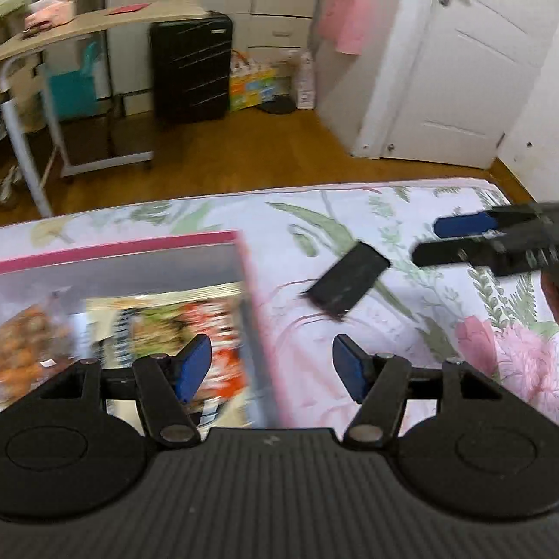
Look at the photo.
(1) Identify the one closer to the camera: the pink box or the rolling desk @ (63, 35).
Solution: The pink box.
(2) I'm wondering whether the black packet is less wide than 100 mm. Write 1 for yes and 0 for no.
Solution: 1
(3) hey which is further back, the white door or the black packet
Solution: The white door.
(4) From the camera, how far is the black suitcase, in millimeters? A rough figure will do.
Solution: About 1150 mm.
